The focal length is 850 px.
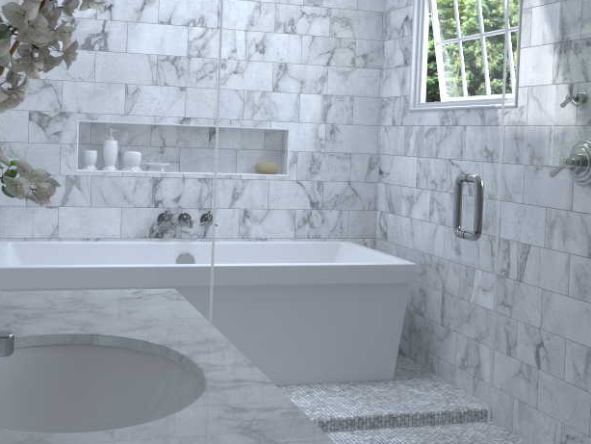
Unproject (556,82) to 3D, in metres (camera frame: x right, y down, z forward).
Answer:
(1.74, -0.93, 5.70)

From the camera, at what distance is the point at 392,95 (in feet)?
21.6

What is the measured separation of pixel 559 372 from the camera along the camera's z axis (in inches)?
202

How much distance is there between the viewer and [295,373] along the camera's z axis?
17.2 feet

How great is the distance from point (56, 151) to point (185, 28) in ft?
4.52

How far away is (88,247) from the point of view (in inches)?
232

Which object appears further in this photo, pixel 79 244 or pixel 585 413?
pixel 79 244

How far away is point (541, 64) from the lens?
19.0 ft

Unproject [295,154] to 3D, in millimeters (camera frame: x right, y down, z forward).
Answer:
(3, -503, 6339)

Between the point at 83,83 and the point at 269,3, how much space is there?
1598 mm

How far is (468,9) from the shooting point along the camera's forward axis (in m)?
6.45

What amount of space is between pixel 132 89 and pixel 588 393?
3.72 meters

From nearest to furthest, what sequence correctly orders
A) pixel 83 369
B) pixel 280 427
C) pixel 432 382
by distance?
pixel 280 427, pixel 83 369, pixel 432 382

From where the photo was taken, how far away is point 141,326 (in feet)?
5.40

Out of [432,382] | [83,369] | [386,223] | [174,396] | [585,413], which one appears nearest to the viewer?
[174,396]

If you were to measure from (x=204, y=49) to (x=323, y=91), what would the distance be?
3.19ft

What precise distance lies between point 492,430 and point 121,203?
2.88m

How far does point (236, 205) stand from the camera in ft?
20.1

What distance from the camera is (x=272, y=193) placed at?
6.21 metres

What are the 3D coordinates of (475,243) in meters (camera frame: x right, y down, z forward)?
(1.17, 0.13, 5.61)

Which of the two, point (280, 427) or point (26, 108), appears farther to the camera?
point (26, 108)

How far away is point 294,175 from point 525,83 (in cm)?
175

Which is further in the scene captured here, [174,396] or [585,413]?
[585,413]
